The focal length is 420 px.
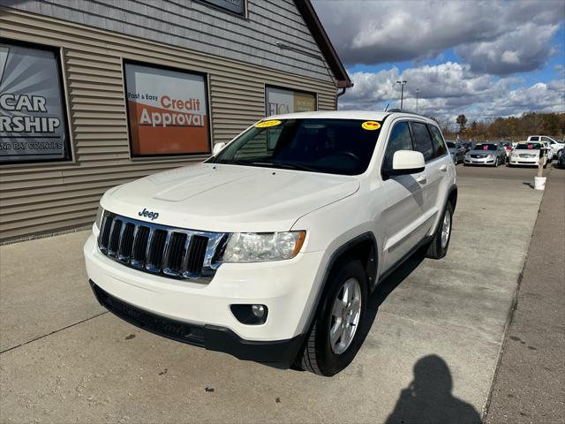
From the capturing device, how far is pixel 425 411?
2.43m

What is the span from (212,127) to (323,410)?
7.37 m

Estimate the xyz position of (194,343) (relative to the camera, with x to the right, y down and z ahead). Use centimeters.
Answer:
(-48, 72, 229)

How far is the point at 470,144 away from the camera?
31.1 meters

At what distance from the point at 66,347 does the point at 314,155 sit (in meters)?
2.41

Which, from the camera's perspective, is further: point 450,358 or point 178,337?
point 450,358

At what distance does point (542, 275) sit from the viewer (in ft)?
15.8

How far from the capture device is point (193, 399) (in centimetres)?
251

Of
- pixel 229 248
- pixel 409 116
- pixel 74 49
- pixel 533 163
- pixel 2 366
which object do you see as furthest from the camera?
pixel 533 163

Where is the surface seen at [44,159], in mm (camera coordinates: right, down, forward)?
(-3528, -779, 6160)

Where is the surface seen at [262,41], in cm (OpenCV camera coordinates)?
(-48, -414, 1007)

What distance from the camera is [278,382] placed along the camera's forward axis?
8.82ft

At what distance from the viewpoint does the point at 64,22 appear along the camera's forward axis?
6.13 m

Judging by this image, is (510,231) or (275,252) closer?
(275,252)

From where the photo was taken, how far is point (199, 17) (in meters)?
8.37

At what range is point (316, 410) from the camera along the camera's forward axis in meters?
2.43

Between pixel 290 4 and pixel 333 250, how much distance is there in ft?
33.5

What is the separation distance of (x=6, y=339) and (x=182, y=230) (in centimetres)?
199

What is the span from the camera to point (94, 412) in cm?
241

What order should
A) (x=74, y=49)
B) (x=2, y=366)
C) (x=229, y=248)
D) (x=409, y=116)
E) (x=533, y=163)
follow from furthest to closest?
(x=533, y=163), (x=74, y=49), (x=409, y=116), (x=2, y=366), (x=229, y=248)

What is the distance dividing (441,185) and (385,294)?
155 centimetres

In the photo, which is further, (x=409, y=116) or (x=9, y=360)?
(x=409, y=116)

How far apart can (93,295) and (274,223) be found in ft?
8.47
